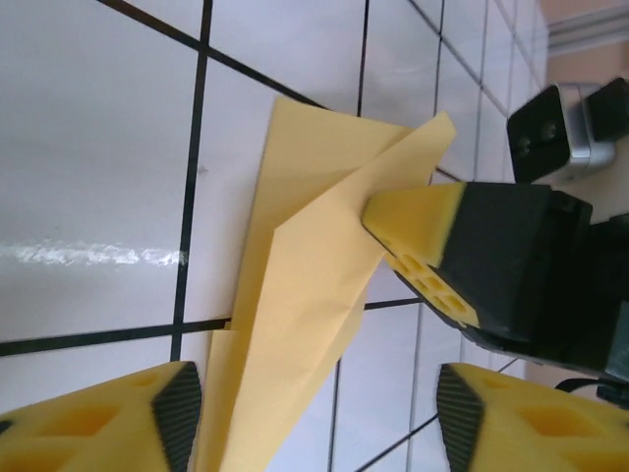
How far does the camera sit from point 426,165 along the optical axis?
0.583 ft

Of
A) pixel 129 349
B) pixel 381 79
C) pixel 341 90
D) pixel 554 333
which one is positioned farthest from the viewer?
pixel 381 79

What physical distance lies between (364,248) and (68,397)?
12.4cm

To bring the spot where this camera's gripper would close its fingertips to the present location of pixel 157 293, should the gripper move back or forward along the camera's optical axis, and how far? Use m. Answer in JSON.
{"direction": "forward", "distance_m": 0.036}

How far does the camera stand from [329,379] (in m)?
0.205

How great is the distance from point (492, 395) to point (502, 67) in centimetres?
44.8

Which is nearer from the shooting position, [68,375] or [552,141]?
[68,375]

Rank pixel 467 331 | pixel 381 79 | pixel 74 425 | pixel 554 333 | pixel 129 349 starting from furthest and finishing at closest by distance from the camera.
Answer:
pixel 381 79 → pixel 467 331 → pixel 554 333 → pixel 129 349 → pixel 74 425

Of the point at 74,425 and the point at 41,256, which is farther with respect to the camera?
the point at 41,256

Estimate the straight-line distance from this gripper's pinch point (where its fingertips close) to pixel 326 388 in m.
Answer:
0.120

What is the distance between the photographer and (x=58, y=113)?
105 mm

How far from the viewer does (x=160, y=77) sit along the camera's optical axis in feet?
0.415

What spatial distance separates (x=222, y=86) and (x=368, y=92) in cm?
10.3

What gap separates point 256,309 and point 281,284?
15 millimetres

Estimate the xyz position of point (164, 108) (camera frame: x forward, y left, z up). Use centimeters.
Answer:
(12.8, 4.9, 4.3)

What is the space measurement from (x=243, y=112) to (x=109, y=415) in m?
0.117

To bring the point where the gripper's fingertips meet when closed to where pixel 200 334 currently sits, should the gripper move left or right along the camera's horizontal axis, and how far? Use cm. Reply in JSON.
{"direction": "left", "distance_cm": 4.3}

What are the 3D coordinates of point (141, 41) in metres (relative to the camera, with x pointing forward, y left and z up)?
(0.121, 0.054, 0.062)

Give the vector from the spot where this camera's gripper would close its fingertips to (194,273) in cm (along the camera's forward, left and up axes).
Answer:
(4.6, 4.4, 2.1)

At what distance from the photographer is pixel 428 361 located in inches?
11.97

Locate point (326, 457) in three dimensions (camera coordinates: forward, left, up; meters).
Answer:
(0.207, -0.008, -0.118)

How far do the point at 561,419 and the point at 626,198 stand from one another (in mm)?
132

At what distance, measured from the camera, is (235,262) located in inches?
6.07

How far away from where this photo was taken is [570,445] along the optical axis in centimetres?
5.8

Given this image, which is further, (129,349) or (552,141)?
(552,141)

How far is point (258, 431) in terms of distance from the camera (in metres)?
0.166

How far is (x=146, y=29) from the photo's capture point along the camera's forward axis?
0.122 m
